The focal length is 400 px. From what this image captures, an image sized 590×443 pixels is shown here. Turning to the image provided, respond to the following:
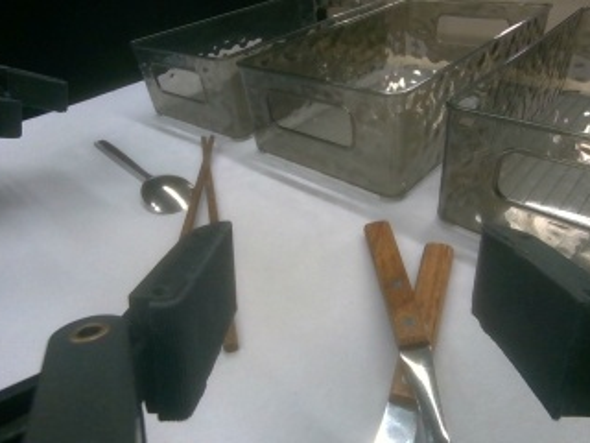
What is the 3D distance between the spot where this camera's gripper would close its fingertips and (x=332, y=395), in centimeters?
9.1

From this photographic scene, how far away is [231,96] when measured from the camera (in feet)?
1.164

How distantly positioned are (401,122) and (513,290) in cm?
17.5

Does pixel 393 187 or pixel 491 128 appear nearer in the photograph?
pixel 491 128

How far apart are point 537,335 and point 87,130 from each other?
0.475 m

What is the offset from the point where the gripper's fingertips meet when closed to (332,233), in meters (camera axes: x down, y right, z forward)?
(0.001, 0.009, 0.146)

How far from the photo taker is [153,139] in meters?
0.407

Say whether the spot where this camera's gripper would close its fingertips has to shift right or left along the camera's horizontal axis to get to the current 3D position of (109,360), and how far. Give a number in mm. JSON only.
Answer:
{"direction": "left", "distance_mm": 42}

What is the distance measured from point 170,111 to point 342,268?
0.970 feet

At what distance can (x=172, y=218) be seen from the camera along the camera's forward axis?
0.968 feet

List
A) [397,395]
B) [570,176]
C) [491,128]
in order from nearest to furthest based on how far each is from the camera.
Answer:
1. [397,395]
2. [491,128]
3. [570,176]

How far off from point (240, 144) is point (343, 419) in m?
0.270

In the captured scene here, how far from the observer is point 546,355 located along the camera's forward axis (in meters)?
0.071

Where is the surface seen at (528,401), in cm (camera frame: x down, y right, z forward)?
(7.3, 9.5, 15.6)

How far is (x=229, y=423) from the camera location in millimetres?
168

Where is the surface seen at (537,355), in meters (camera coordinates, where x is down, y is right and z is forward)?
(0.026, 0.046, 0.074)

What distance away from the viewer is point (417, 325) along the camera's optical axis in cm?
16.8

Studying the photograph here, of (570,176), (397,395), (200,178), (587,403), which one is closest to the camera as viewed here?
(587,403)

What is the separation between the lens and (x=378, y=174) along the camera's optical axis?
10.56 inches

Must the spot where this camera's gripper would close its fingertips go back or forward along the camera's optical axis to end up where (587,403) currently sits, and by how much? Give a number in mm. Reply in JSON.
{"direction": "back", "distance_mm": 44}

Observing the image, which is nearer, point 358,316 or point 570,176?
point 358,316

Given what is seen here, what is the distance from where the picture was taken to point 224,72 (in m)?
0.341

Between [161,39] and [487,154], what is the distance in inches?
14.61

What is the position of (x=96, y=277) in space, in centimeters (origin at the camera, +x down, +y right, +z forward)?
(3.4, -12.1, 25.2)

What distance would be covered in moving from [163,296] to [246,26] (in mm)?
523

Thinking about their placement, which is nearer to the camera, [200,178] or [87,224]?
[87,224]

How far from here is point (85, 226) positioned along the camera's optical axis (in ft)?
0.983
